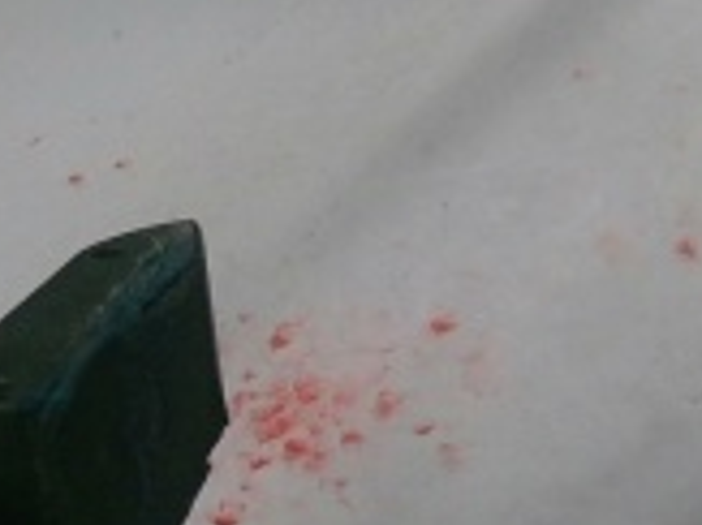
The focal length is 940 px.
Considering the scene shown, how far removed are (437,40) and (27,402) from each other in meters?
0.167

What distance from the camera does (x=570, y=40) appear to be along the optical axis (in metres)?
0.206

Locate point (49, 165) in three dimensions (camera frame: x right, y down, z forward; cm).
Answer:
(-7.4, -2.4, 25.1)

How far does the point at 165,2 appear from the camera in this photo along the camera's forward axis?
278mm

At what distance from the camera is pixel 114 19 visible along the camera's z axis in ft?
0.927

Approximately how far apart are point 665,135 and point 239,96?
4.21 inches

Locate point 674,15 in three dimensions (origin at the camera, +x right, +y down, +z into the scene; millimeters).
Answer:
(70, -54, 199)

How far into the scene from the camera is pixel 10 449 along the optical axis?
75 millimetres

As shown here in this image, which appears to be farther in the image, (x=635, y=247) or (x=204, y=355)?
(x=635, y=247)

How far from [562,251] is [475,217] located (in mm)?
21

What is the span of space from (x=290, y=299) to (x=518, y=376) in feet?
0.174

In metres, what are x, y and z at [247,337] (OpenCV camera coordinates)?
(-0.020, 0.015, 0.190)

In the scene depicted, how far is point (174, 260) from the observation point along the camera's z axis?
102mm

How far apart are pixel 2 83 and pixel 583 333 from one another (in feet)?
0.635

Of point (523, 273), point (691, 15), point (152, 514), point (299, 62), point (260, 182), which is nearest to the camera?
point (152, 514)

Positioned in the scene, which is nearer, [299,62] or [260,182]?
[260,182]

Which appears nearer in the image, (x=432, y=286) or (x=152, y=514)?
(x=152, y=514)

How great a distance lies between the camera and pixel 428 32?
0.227m

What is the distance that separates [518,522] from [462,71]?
110 mm

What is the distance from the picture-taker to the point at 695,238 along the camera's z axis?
6.41 inches

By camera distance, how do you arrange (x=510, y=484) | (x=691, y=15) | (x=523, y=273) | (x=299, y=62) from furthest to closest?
1. (x=299, y=62)
2. (x=691, y=15)
3. (x=523, y=273)
4. (x=510, y=484)

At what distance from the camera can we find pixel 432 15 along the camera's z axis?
230mm

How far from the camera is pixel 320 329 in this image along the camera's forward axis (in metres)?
0.184
